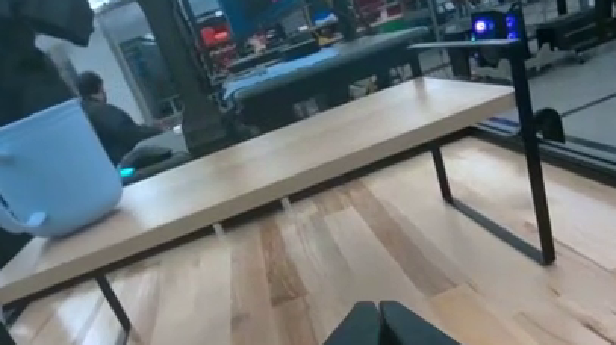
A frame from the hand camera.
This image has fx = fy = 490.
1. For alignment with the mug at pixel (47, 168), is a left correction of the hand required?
yep
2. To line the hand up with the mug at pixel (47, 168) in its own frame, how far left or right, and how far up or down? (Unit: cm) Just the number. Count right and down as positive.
[-20.9, 2.2]
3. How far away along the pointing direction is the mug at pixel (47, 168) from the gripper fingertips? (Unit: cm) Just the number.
24.2
